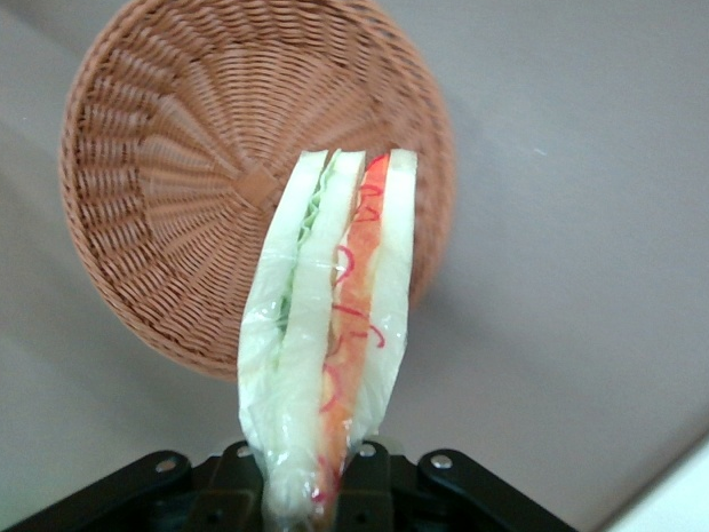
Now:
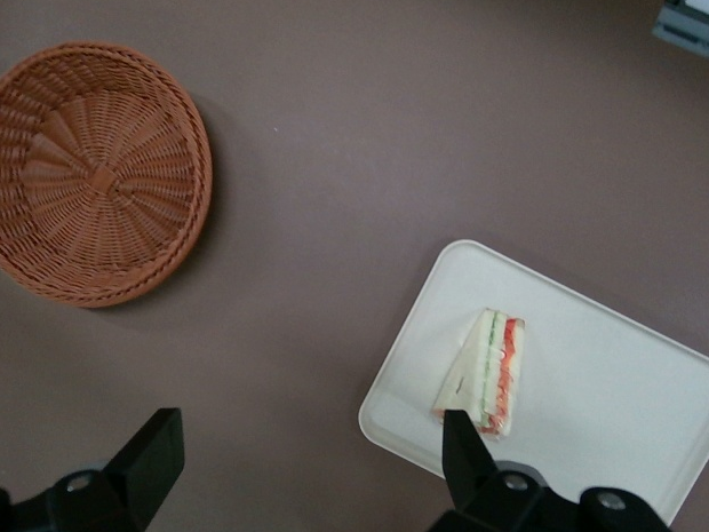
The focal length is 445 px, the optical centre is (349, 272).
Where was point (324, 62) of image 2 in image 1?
[657, 51]
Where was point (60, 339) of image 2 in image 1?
[164, 383]
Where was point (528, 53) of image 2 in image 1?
out of view
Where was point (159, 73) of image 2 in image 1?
[394, 40]
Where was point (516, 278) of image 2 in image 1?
out of view
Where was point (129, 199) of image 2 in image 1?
hidden
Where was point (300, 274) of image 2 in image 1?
[522, 377]
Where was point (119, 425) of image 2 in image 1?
hidden
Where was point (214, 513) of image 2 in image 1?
out of view
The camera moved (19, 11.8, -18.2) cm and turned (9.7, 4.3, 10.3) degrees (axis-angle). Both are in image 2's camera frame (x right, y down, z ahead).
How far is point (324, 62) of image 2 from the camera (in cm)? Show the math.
Match in image 1: (657, 51)
Lens distortion: small
Without the rotation = (657, 51) rotated by (-9.7, -4.3, -10.3) degrees = (558, 103)
Disparity in x = 558 - 324 = 234 px
Pixels from centre = 558 - 349 = 209 px
Depth = (focal length * move right - pixels from centre * move ahead) / disparity = (445 * 19 - 209 * (-18.2)) / 234 = (8455 - (-3803.8)) / 234 = 12258.8 / 234 = 52.4 cm
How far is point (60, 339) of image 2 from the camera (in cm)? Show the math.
Match in image 1: (164, 383)
Lens distortion: small
Without the rotation = (164, 383) rotated by (-9.7, -4.3, -10.3) degrees = (142, 511)
Disparity in y = 511 - 339 = 172 px
Pixels from centre = 511 - 272 = 239 px
Depth = (focal length * move down - pixels from centre * move ahead) / disparity = (445 * 11.8 - 239 * (-18.2)) / 172 = (5251 - (-4349.8)) / 172 = 9600.8 / 172 = 55.8 cm
